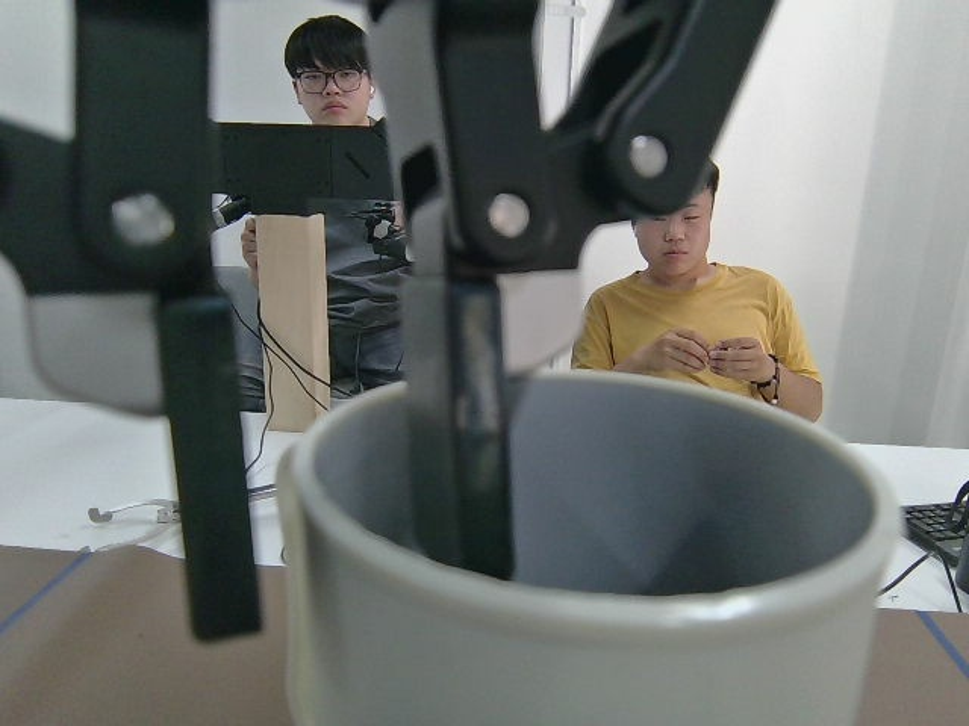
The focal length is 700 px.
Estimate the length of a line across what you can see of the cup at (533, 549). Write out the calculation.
Real size ~ 8.4 cm
Edge pixels: (288, 549), (891, 549)
Apparent size = 891 - 288 = 603 px
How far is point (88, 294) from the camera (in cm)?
9.6
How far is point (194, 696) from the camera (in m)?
0.52
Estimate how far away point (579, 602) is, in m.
0.07
